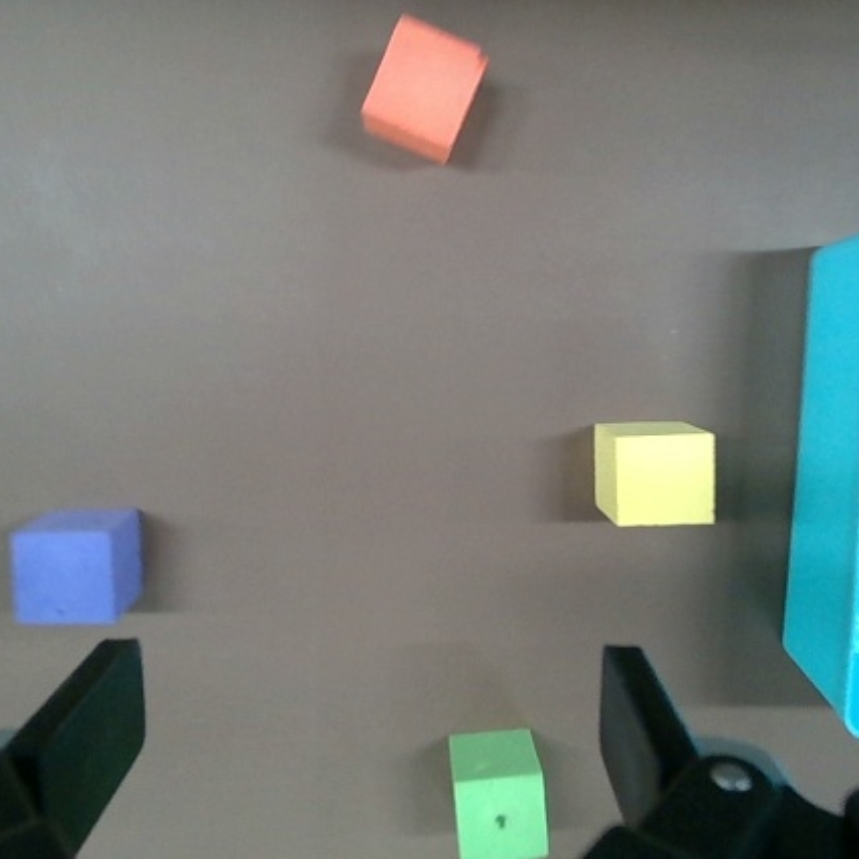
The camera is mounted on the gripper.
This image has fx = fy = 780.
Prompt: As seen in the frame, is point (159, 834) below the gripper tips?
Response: Yes.

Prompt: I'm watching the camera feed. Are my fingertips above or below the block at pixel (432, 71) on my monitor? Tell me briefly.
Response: In the picture, the fingertips are below the block at pixel (432, 71).

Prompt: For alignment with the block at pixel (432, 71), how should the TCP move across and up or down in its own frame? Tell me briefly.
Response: The gripper should go 0.6 inches right and 8.2 inches up.

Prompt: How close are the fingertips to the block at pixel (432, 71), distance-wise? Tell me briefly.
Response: It's 15.6 inches.

